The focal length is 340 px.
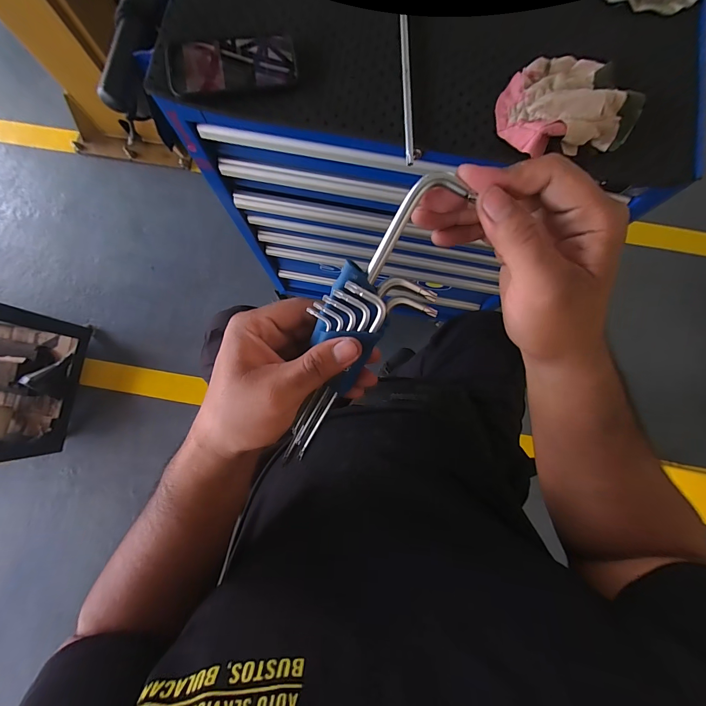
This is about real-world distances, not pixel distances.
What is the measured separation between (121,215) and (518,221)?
1.786 meters

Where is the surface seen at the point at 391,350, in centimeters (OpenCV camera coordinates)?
(13.8, -1.1, 124.8)

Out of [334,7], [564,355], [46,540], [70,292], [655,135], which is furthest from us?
[70,292]

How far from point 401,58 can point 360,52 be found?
0.053 metres

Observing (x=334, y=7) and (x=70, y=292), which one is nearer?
(x=334, y=7)

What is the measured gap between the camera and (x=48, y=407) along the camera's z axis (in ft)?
4.096

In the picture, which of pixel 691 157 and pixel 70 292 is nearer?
pixel 691 157

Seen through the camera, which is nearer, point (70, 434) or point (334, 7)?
point (334, 7)

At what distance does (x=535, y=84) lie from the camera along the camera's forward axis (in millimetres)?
417

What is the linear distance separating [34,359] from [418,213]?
1.594 m

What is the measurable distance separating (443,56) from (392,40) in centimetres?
6.7

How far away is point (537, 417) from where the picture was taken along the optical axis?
0.265 meters

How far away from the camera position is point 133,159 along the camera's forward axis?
59.74 inches

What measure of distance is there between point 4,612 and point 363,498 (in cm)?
182.1

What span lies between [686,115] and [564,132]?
179mm

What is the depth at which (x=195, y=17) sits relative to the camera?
44.4 centimetres

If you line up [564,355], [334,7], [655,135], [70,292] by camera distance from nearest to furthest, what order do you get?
[564,355], [655,135], [334,7], [70,292]

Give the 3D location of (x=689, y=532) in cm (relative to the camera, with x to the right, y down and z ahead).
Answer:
(25.9, 13.8, 26.4)

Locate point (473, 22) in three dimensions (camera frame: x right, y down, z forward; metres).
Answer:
(0.162, -0.443, 0.461)

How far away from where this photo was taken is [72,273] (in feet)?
4.752

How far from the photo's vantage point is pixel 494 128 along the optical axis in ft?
1.382

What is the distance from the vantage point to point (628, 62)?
1.436 ft

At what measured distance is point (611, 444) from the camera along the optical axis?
23.6 cm
